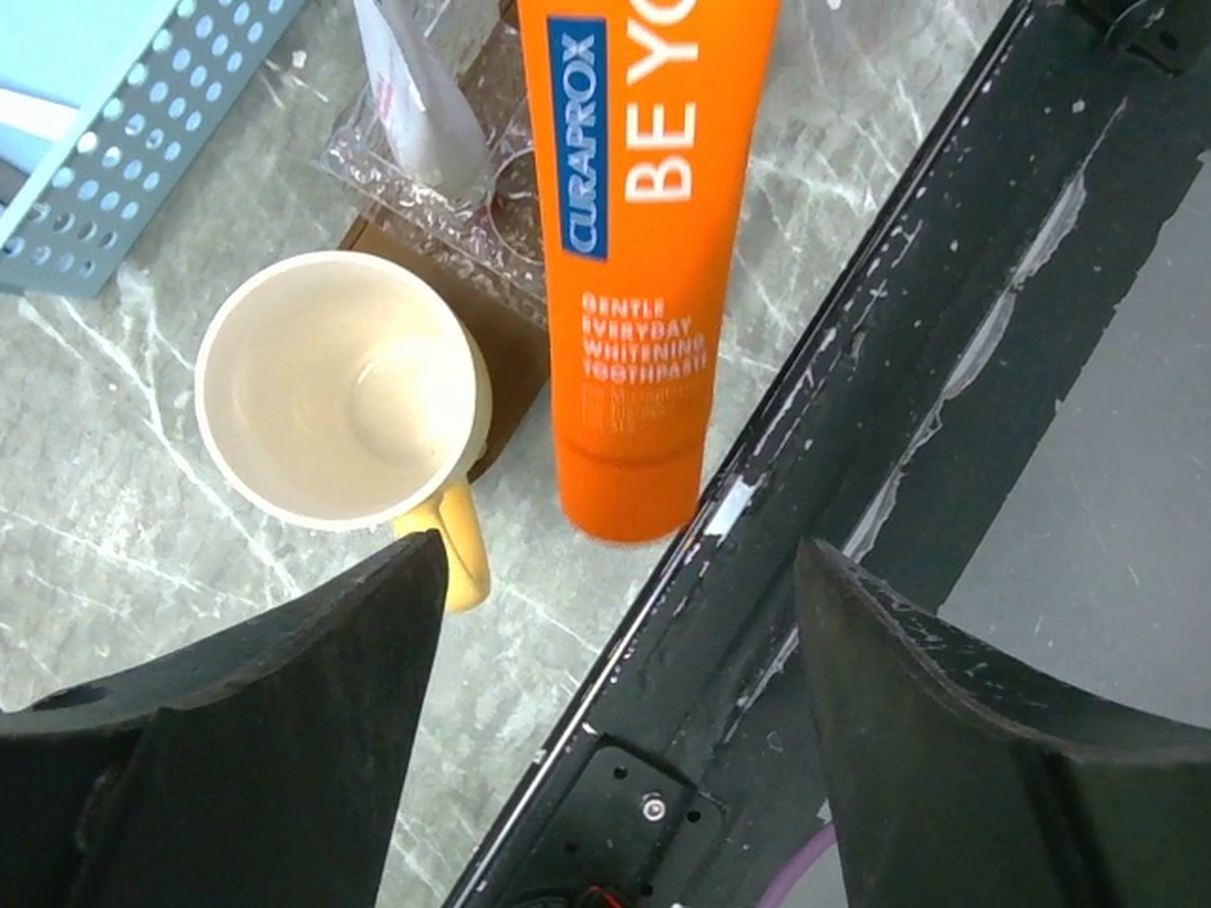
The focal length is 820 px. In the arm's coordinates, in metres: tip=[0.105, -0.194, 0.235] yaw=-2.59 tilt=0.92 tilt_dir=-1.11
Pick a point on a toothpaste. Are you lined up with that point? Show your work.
Toothpaste: pixel (646, 67)
Where the gripper would land, going straight down: (615, 551)
Offset right in the image ≈ -0.002 m
Offset up in the image ≈ 0.066 m
Image right, in the arm's axes = (cos(yaw), sin(yaw)) = (cos(-2.59), sin(-2.59)) = (-0.852, -0.524)
Image up, in the arm's axes = (-sin(yaw), cos(yaw)) = (0.524, -0.852)
Move = offset right × image right + offset up × image up = -0.002 × (-0.852, -0.524) + 0.066 × (0.524, -0.852) = (0.036, -0.055) m
Goal = tip + move = (0.105, -0.194) + (0.036, -0.055) = (0.141, -0.249) m
Length of the move = √(0.036² + (-0.055)²) = 0.066 m
Lined up (within 0.02 m)? 0.066 ≥ 0.02, so no
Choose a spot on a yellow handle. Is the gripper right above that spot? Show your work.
Yellow handle: pixel (468, 566)
Where the gripper would land, going straight down: (615, 551)
Offset right in the image ≈ -0.039 m
Offset up in the image ≈ -0.014 m
Image right, in the arm's axes = (cos(yaw), sin(yaw)) = (cos(-2.59), sin(-2.59)) = (-0.852, -0.524)
Image up, in the arm's axes = (-sin(yaw), cos(yaw)) = (0.524, -0.852)
Move = offset right × image right + offset up × image up = -0.039 × (-0.852, -0.524) + (-0.014) × (0.524, -0.852) = (0.026, 0.032) m
Goal = tip + move = (0.105, -0.194) + (0.026, 0.032) = (0.131, -0.162) m
Length of the move = √(0.026² + 0.032²) = 0.041 m
Lined up (within 0.02 m)? 0.041 ≥ 0.02, so no
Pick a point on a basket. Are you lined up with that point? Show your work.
Basket: pixel (150, 57)
Where the gripper would land, going straight down: (615, 551)
Offset right in the image ≈ -0.154 m
Offset up in the image ≈ 0.158 m
Image right, in the arm's axes = (cos(yaw), sin(yaw)) = (cos(-2.59), sin(-2.59)) = (-0.852, -0.524)
Image up, in the arm's axes = (-sin(yaw), cos(yaw)) = (0.524, -0.852)
Move = offset right × image right + offset up × image up = -0.154 × (-0.852, -0.524) + 0.158 × (0.524, -0.852) = (0.214, -0.054) m
Goal = tip + move = (0.105, -0.194) + (0.214, -0.054) = (0.319, -0.248) m
Length of the move = √(0.214² + (-0.054)²) = 0.221 m
Lined up (within 0.02 m)? 0.221 ≥ 0.02, so no
